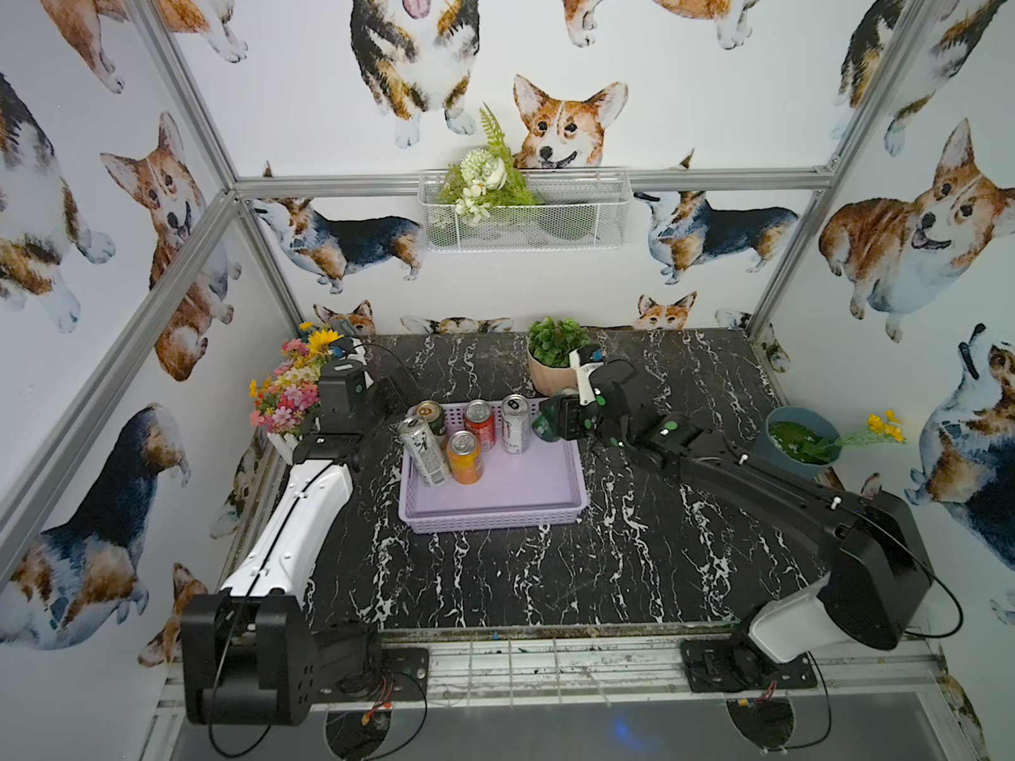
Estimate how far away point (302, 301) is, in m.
1.180
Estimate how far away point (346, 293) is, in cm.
117.2
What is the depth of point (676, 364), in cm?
117.5
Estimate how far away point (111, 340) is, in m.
0.658
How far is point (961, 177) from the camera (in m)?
0.714
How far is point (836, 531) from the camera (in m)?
0.450
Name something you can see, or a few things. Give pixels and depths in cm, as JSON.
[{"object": "red soda can", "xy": [479, 418], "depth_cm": 94.3}, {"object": "orange soda can", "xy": [464, 454], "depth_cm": 89.5}, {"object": "blue pot with moss", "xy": [828, 435], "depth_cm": 91.5}, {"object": "white flower fern bouquet", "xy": [487, 177], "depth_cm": 78.9}, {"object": "yellow artificial flower stem", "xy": [880, 427], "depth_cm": 82.5}]
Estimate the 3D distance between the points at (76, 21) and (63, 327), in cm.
40.4
